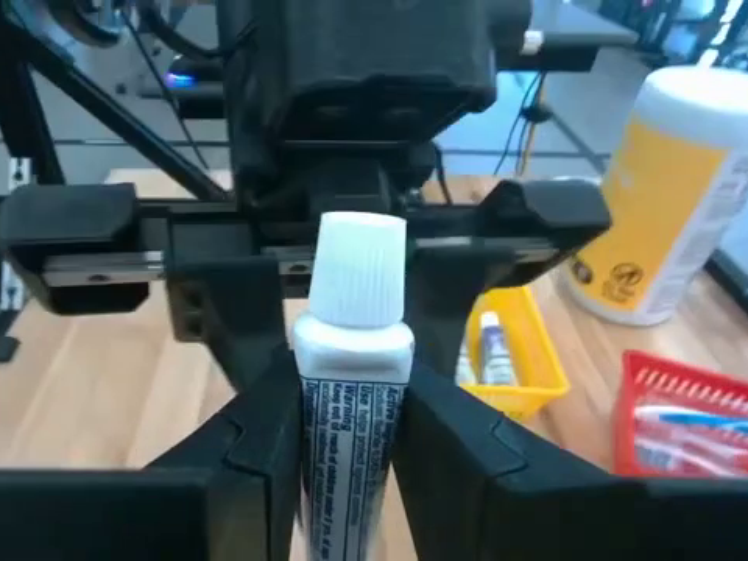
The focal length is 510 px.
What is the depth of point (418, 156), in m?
0.157
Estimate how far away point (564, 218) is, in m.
0.154
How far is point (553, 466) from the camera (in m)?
0.060
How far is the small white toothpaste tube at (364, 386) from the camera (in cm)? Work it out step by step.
True size ≈ 1.8 cm
Edges: (303, 386), (405, 386)
Size in pixels = 405 - 303 = 102 px
Distance = focal length × true size / size in pixels = 510 × 1.8 / 102 = 9.0 cm
